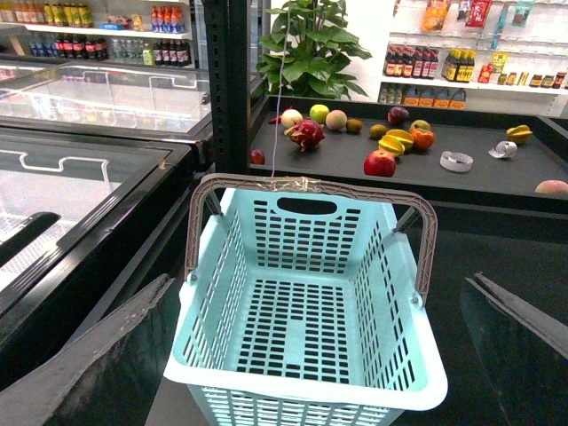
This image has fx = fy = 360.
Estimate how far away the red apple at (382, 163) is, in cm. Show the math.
Physical span ≈ 9.0 cm
Edge pixels: (365, 162), (395, 164)
Apparent span = √((395 − 365)² + (164 − 162)²) = 30 px
Distance = focal length × physical span / apparent span = 360 × 9.0 / 30 = 108.0 cm
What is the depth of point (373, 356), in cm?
51.1
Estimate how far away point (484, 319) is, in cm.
9.0
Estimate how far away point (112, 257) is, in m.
0.578
